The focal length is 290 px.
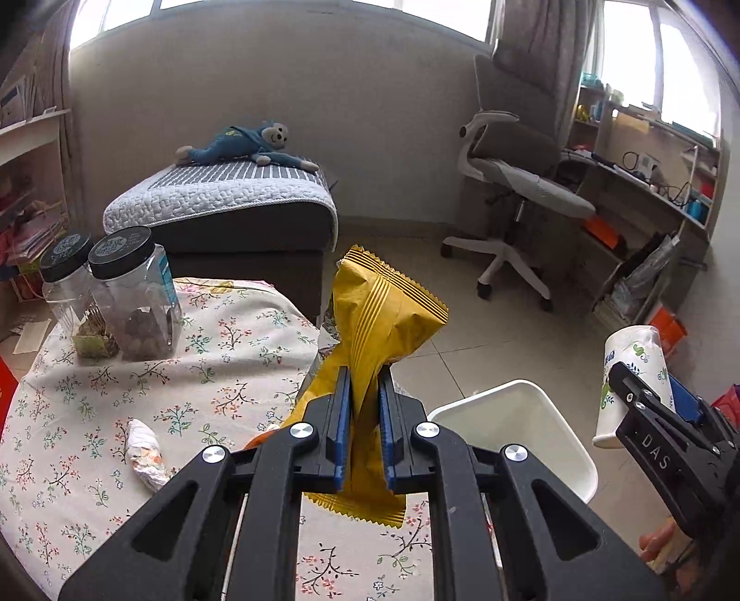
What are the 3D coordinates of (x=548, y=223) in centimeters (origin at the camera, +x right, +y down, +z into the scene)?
(96.8, -43.7, 123.1)

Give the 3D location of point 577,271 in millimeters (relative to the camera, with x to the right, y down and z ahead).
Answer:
(1294, -209, 1368)

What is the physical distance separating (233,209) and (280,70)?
2.496 ft

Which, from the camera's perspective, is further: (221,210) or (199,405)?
(221,210)

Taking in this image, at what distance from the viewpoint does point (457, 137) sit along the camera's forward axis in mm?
1124

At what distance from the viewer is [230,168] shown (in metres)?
0.653

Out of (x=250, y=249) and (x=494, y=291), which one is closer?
(x=250, y=249)

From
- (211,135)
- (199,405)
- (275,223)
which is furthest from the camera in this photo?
(211,135)

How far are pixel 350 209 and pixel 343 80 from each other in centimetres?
59.4

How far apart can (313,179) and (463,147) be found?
0.774 metres

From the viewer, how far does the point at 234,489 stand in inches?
2.41

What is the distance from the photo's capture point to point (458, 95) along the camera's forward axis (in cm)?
98.3

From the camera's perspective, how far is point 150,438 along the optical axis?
0.680 ft

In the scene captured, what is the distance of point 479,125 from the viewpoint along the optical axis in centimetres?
89.1

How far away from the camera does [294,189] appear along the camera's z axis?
21.42 inches

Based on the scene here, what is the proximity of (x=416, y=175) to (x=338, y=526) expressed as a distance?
132.4 centimetres

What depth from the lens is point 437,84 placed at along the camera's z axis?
37.07 inches

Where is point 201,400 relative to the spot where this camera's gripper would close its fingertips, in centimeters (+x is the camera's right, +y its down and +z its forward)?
(-19.1, 7.6, 15.2)

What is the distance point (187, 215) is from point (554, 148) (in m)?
1.482

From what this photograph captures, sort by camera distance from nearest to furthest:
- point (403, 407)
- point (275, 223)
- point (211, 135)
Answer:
1. point (403, 407)
2. point (275, 223)
3. point (211, 135)

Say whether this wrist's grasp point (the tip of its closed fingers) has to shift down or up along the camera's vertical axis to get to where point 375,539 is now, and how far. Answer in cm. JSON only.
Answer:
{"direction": "down", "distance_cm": 18.0}

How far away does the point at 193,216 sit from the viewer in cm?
48.5

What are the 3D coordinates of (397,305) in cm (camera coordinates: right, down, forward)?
(1.4, 0.0, 12.0)

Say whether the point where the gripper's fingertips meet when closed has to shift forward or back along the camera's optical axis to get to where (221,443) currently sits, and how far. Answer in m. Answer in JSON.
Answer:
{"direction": "forward", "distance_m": 0.118}

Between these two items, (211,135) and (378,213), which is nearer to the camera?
(211,135)

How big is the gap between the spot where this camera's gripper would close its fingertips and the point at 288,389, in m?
0.222

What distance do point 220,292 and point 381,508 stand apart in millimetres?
415
